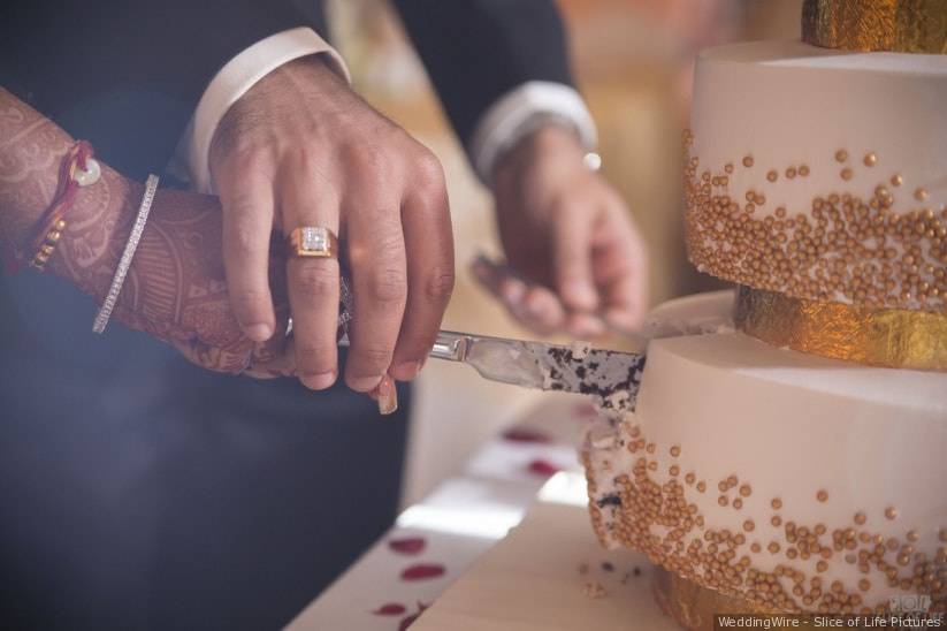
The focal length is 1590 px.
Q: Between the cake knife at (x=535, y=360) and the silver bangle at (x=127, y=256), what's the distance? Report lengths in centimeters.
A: 21.9
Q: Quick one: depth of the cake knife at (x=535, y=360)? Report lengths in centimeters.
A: 82.6
